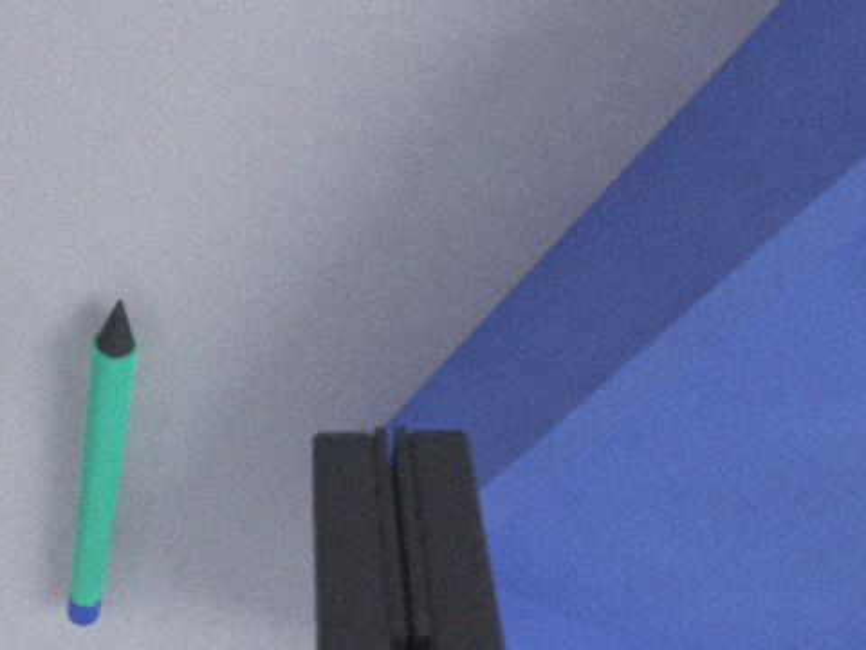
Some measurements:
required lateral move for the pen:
Left.
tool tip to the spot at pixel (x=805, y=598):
16 centimeters.
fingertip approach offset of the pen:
5 centimeters.
